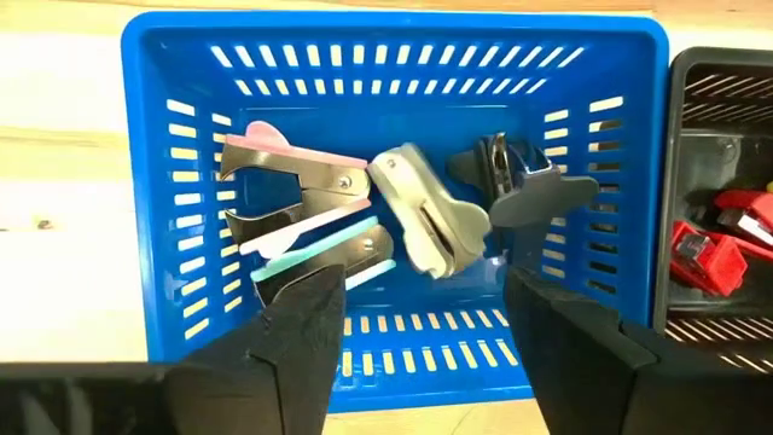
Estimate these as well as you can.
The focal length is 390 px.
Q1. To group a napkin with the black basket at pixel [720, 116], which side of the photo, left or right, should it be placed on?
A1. Right.

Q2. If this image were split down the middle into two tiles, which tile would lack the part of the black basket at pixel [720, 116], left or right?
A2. Left.

